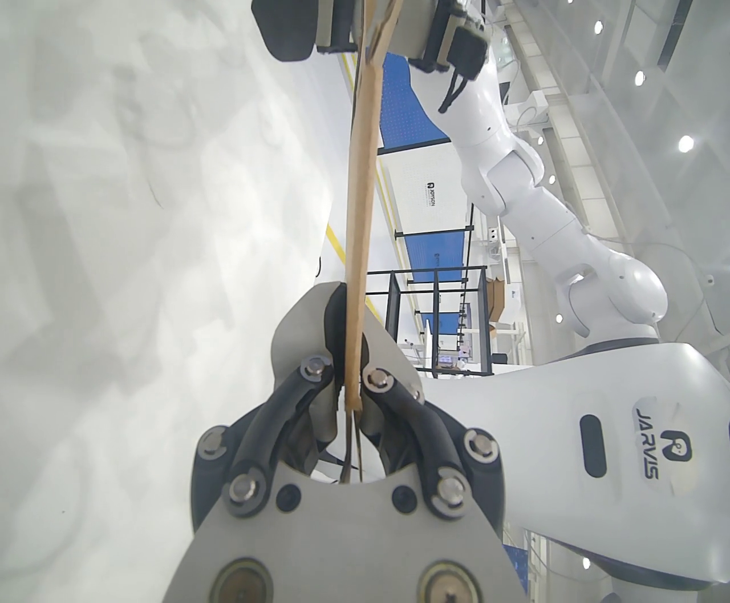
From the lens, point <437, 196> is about 341.8 centimeters away.
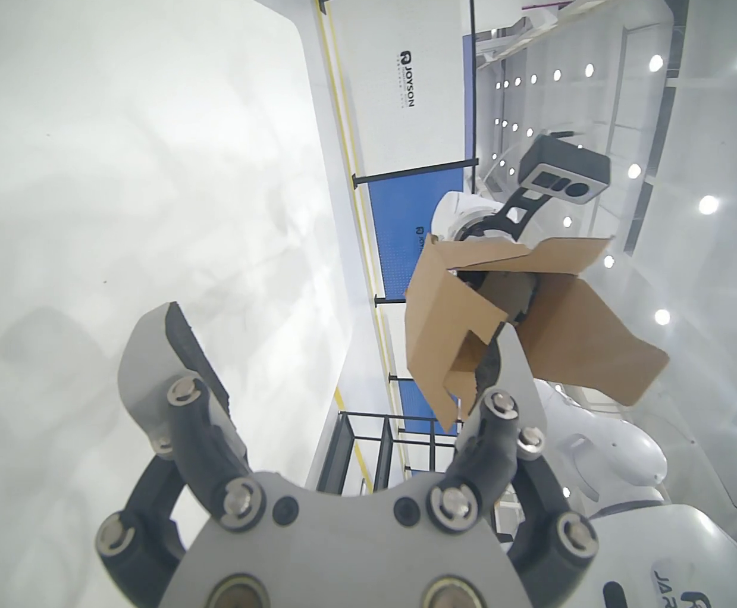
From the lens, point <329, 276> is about 55.4 centimeters away.
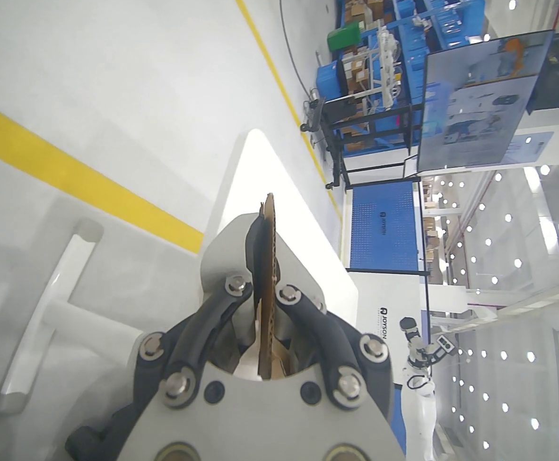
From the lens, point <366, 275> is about 353.3 centimeters away.
